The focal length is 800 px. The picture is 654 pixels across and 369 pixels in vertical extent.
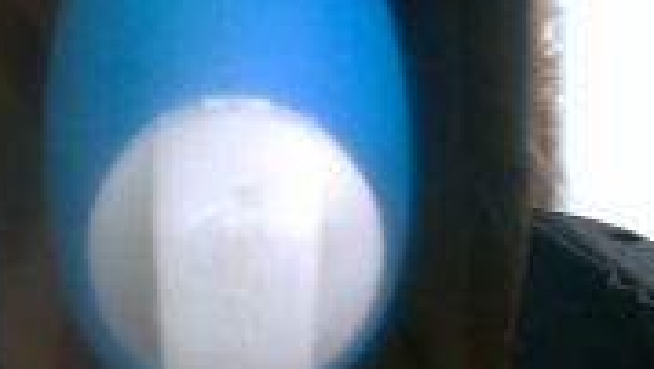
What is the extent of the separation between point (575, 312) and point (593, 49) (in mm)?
214

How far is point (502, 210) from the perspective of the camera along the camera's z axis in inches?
5.06

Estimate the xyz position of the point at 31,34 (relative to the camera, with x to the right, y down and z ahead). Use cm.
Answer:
(-7.3, -3.8, 18.8)

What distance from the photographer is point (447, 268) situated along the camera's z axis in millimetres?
154

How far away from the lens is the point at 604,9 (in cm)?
28.5

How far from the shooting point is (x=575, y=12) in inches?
11.18

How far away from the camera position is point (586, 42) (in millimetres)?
287

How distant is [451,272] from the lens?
0.502ft

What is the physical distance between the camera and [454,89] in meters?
0.142

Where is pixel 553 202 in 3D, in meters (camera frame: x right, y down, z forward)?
(0.029, 0.003, 0.114)

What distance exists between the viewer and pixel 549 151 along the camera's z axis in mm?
119

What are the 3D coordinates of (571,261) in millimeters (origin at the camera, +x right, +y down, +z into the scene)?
(25, 8, 91)

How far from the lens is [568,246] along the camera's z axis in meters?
0.091
